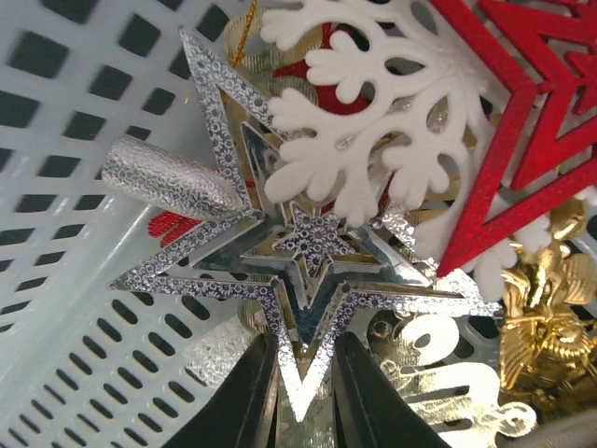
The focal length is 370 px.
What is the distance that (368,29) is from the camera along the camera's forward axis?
7.3 cm

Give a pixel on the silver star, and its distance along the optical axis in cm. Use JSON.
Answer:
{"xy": [298, 271], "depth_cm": 8.6}

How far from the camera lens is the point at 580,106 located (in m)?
0.07

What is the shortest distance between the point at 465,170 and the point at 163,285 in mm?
73

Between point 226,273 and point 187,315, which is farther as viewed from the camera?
point 187,315

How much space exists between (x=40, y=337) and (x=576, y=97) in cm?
16.0

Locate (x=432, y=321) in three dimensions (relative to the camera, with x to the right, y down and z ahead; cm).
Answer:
(3.6, 2.5, 9.4)

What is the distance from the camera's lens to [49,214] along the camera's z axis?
0.08 meters

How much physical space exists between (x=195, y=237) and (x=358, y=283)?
0.131ft

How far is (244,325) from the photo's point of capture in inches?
4.14

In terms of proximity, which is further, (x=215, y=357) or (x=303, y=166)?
(x=215, y=357)

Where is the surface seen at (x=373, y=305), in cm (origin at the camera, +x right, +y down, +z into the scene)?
(1.9, 1.9, 8.7)

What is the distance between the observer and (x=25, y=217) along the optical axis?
7.8 centimetres

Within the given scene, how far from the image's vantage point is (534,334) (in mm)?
91

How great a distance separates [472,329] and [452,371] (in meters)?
0.01

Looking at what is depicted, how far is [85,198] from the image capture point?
0.285ft

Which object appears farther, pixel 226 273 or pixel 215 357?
pixel 215 357

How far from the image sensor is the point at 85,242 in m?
0.10
